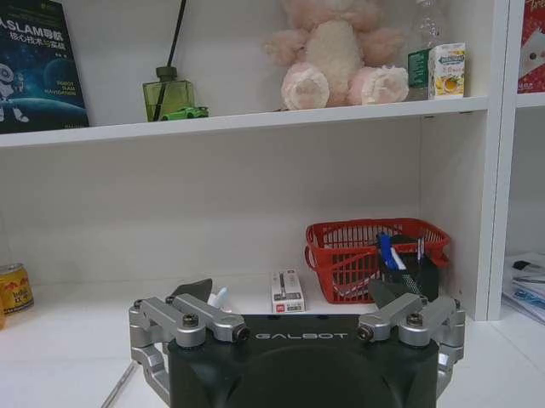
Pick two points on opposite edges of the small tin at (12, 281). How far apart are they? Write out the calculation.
Actual size ≈ 9.5 cm
Edge pixels: (9, 265), (19, 310)
Apparent size = √((19 − 9)² + (310 − 265)²) = 46 px
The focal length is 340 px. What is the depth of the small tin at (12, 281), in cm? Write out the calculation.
Depth = focal length × actual size / apparent size = 340 × 9.5 / 46 = 70.2 cm
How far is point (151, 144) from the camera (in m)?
0.710
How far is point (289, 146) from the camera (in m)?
0.714
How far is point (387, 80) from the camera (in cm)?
49.4
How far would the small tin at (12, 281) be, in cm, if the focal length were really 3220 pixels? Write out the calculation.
Depth = focal length × actual size / apparent size = 3220 × 9.5 / 46 = 665.0 cm
